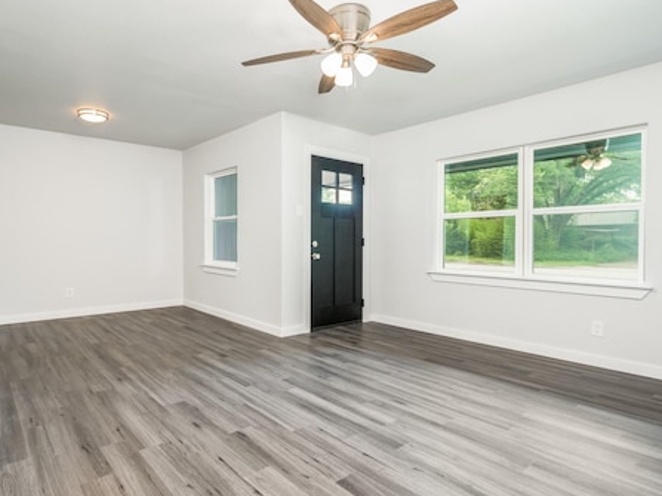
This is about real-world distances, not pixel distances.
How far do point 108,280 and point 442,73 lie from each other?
5.04 metres

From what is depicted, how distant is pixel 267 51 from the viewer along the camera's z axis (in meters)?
2.85

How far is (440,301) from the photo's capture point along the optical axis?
477 cm

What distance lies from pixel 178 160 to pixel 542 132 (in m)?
4.99

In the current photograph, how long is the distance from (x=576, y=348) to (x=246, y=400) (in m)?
3.08

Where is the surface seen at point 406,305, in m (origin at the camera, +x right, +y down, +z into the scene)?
(0.92, 0.74, 5.08)

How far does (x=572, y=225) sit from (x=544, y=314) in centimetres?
89

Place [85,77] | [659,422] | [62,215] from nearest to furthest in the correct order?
[659,422] → [85,77] → [62,215]

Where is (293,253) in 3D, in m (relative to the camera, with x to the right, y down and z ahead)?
(-0.46, 0.07, 4.45)

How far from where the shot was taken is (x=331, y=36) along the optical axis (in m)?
2.17

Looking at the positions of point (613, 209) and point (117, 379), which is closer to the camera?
point (117, 379)

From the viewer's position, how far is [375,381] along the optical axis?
3.11 meters

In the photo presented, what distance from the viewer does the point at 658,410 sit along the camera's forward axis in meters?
2.84

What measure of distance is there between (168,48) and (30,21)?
2.89 ft

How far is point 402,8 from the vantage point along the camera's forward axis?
2.44 metres

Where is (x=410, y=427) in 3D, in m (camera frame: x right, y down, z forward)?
(0.46, 1.07, 2.39)

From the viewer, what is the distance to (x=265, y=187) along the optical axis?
4.50 meters

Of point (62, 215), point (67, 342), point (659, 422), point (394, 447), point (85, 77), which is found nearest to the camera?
point (394, 447)

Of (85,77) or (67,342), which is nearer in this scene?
(85,77)

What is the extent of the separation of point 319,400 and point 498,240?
9.24ft

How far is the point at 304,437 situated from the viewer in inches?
85.4

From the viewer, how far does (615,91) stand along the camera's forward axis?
3.65 m

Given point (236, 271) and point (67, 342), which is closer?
point (67, 342)
